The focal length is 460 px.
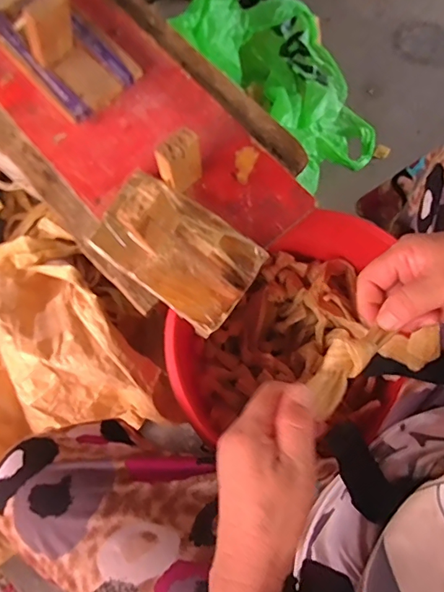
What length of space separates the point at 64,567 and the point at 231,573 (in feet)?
0.59

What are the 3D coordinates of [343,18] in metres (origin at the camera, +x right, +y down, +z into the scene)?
(0.262, -0.602, 0.987)

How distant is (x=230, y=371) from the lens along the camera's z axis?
59.0 centimetres

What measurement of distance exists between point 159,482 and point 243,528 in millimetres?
157

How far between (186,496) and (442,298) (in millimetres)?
272

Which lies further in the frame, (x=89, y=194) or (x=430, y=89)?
(x=430, y=89)

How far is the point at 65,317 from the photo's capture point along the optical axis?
65.6cm

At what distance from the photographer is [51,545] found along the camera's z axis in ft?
1.26

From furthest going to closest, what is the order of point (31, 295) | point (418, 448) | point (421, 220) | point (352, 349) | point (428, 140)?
1. point (428, 140)
2. point (31, 295)
3. point (421, 220)
4. point (418, 448)
5. point (352, 349)

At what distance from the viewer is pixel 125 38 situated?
46.8cm

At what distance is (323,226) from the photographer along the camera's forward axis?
58.1 centimetres

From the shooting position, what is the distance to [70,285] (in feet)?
2.15

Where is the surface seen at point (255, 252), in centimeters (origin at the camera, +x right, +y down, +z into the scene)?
(2.9, -3.9, 41.0)

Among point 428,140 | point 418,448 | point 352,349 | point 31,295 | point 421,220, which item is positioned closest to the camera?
point 352,349

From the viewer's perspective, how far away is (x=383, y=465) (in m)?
0.38

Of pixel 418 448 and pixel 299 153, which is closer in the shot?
pixel 418 448

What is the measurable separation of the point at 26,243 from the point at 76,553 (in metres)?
0.49

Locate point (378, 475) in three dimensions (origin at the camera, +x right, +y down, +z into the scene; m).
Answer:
(0.117, 0.135, 0.368)

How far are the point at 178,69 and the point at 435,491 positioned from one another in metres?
0.43

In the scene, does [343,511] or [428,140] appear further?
[428,140]

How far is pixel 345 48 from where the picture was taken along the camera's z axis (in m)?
0.95

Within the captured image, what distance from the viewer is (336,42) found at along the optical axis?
96.1cm

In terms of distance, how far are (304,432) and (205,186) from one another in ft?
0.81
